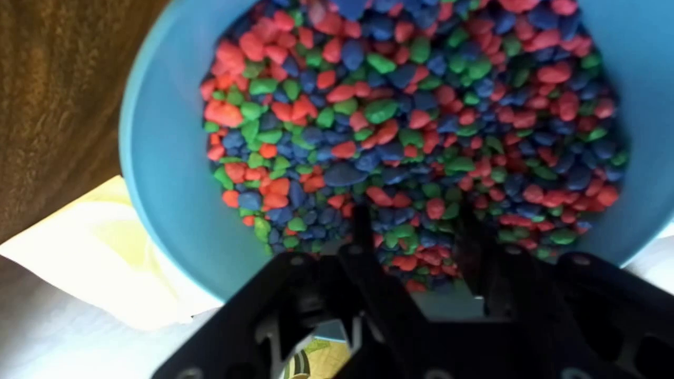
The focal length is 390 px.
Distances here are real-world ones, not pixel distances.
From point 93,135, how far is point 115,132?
0.44 inches

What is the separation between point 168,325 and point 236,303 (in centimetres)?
26.3

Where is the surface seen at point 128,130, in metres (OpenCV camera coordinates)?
(-0.056, -0.016, 0.103)

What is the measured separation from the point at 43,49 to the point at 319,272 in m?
0.15

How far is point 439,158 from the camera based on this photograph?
14.6cm

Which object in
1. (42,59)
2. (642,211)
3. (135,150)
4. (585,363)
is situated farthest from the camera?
(42,59)

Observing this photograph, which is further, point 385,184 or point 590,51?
point 385,184

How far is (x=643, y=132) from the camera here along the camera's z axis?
4.84 inches

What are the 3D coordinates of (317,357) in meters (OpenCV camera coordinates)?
(-0.015, 0.116, 0.269)

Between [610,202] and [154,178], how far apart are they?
159mm

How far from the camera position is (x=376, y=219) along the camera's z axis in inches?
6.44

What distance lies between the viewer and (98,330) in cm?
32.6

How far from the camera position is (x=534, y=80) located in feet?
0.43

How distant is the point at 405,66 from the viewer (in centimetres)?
11.9

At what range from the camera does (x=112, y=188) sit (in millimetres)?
213

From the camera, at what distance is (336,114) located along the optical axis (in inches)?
5.11

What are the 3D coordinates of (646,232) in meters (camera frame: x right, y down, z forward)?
(0.105, 0.014, 0.132)

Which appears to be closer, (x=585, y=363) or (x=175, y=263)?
(x=585, y=363)

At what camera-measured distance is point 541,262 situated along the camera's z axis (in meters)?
0.13

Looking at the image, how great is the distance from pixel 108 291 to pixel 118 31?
0.20 metres

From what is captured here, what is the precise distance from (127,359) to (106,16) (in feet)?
1.08

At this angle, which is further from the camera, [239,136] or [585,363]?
[239,136]

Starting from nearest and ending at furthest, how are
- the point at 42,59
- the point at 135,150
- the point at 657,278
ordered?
1. the point at 135,150
2. the point at 42,59
3. the point at 657,278
